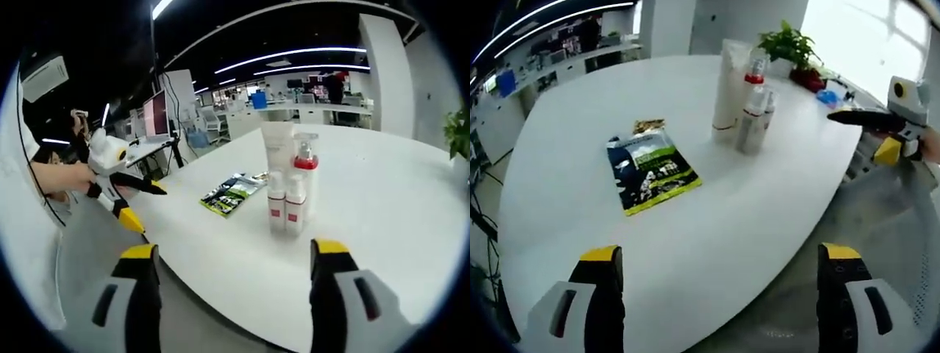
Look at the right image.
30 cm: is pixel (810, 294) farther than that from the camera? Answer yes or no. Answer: no
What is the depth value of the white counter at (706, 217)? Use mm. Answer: approximately 216 mm
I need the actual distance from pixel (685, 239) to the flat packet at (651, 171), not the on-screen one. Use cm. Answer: approximately 11.6 cm
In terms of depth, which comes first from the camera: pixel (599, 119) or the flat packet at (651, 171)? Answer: the flat packet at (651, 171)
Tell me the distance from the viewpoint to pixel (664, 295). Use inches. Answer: approximately 5.8 in
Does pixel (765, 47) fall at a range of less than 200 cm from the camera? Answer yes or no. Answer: yes
